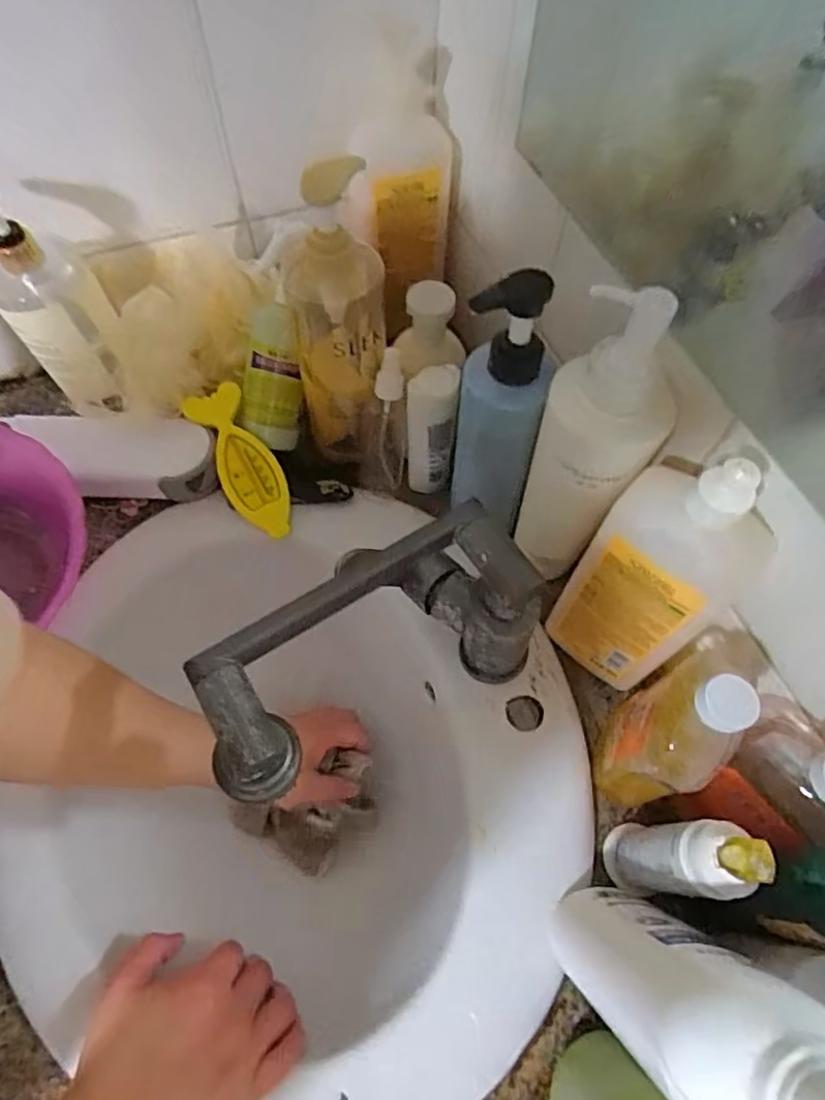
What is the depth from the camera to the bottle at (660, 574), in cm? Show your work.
Opposite edges: (752, 461), (581, 666)
Actual size across the view ≈ 17.4 cm
Apparent size = √((752 - 581)² + (666 - 461)²) = 267 px
Focal length ≈ 600 px
Distance = focal length · actual size / apparent size = 600 · 17.4 / 267 = 39.1 cm
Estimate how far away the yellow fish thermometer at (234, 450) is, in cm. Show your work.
Opposite edges: (208, 395), (282, 537)
Actual size across the view ≈ 14.4 cm
Apparent size = √((282 - 208)² + (537 - 395)²) = 160 px
Distance = focal length · actual size / apparent size = 600 · 14.4 / 160 = 54.0 cm
